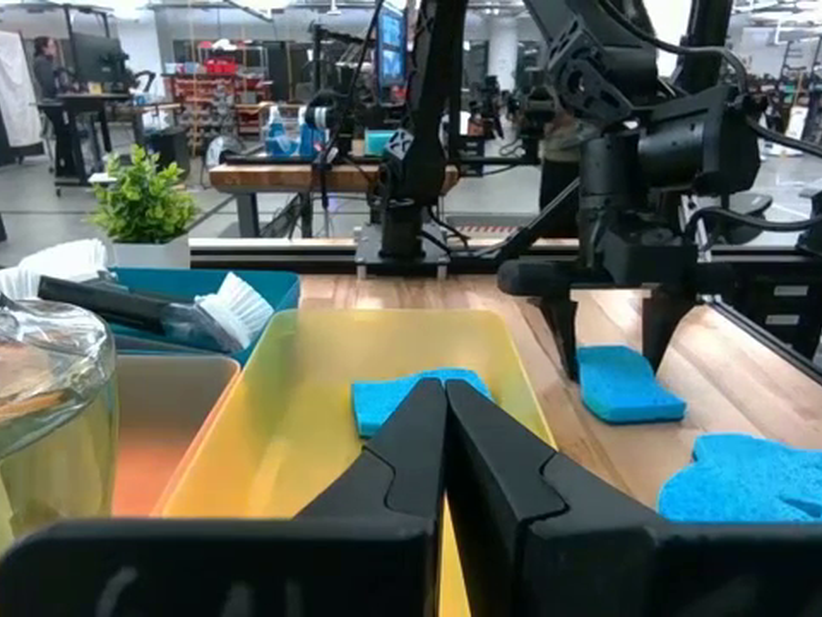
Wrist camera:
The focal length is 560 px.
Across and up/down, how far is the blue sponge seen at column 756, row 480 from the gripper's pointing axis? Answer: The gripper should go 21.8 cm to the right and 16.7 cm down.
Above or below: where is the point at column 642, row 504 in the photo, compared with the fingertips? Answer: In the photo, the point at column 642, row 504 is below the fingertips.
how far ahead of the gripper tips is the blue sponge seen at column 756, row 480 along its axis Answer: Estimated 20.0 cm.
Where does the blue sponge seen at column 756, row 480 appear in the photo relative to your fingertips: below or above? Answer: In the photo, the blue sponge seen at column 756, row 480 is below the fingertips.
